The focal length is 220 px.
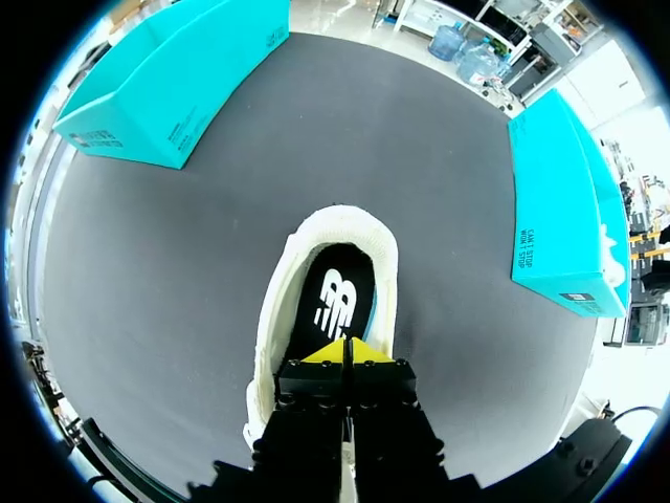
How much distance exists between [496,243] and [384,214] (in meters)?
0.156

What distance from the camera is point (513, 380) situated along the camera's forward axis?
0.738 ft

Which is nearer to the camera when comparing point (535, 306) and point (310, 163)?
point (310, 163)

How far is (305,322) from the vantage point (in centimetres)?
13.9

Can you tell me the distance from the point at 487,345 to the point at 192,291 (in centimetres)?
33.8

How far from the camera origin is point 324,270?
13.8 centimetres

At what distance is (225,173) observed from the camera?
191mm

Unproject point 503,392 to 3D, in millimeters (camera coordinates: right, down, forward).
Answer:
(227, 198, 220)

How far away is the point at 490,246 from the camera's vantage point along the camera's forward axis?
9.15 inches

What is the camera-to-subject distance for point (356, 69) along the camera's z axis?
0.231m

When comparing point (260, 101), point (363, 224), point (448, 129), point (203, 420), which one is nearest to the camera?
point (363, 224)

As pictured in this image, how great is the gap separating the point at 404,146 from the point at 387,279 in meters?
0.184

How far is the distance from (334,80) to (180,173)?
0.226m

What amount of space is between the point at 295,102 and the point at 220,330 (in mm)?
265

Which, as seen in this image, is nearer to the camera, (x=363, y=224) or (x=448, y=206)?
(x=363, y=224)

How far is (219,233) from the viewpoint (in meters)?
0.185

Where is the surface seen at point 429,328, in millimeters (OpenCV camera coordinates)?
(83, 73, 209)

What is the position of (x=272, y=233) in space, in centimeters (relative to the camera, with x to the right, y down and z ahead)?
(-7.1, -2.3, 19.4)

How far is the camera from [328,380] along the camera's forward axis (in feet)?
0.227

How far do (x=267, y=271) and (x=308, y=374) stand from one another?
135 millimetres

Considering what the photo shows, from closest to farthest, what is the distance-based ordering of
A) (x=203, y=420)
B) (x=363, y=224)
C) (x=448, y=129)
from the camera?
(x=363, y=224)
(x=203, y=420)
(x=448, y=129)

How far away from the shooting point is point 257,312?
0.184 meters
